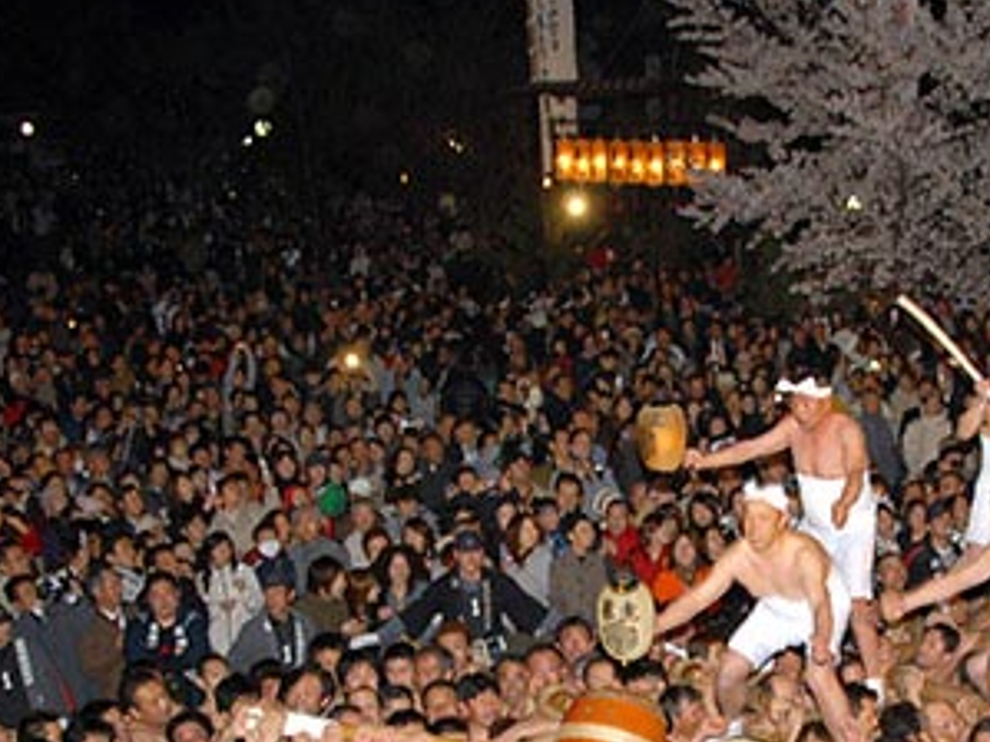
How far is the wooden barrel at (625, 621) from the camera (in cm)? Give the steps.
Endpoints: (626, 578), (626, 666)
Actual size ~ 39.5 cm
Size in pixels = 666 - 578 = 88 px
Focal length ~ 1510 px
Depth = focal length * actual size / size in pixels = 1510 * 39.5 / 88 = 677.8 cm
